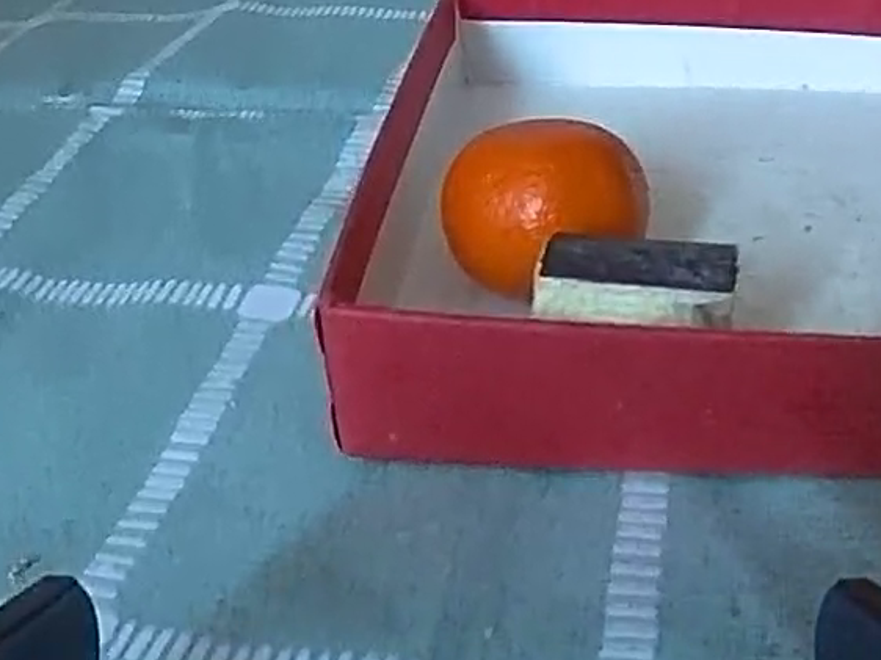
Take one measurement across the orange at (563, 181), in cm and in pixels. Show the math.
Actual size ≈ 4.3 cm
Opposite edges: (448, 246), (627, 146)
Size in the image = sqrt((627 - 448)^2 + (246 - 146)^2) = 205 px
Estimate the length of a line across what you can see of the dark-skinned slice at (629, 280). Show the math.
Actual size ≈ 3.4 cm
Opposite edges: (535, 276), (733, 285)
Size in the image = sqrt((733 - 535)^2 + (285 - 276)^2) = 198 px
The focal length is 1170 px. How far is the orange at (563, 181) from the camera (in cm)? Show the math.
Distance from the camera = focal length * actual size / size in the image = 1170 * 4.3 / 205 = 24.5 cm
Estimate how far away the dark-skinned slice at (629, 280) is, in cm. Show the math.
Distance from the camera = focal length * actual size / size in the image = 1170 * 3.4 / 198 = 20.1 cm
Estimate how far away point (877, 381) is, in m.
0.187
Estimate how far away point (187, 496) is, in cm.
21.0
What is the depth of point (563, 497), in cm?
20.5
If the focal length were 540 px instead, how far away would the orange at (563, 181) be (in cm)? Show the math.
Distance from the camera = focal length * actual size / size in the image = 540 * 4.3 / 205 = 11.3 cm
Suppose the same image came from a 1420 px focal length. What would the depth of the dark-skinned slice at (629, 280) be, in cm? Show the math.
Distance from the camera = focal length * actual size / size in the image = 1420 * 3.4 / 198 = 24.4 cm
